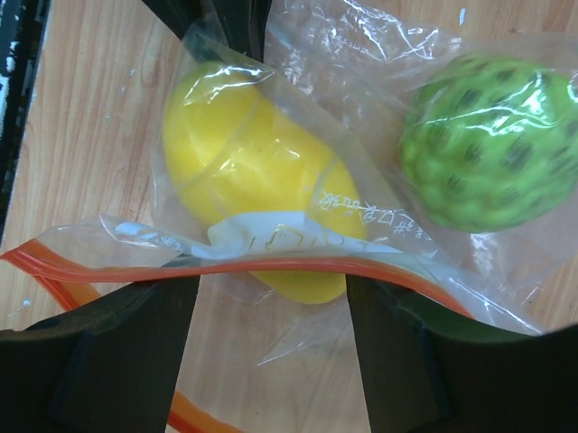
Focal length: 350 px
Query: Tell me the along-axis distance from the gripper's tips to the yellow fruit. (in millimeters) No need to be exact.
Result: ~22 mm
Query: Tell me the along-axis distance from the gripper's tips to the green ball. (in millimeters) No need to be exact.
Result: ~21 mm
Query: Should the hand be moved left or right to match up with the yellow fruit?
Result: Left
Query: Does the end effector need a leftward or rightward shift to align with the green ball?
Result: Right
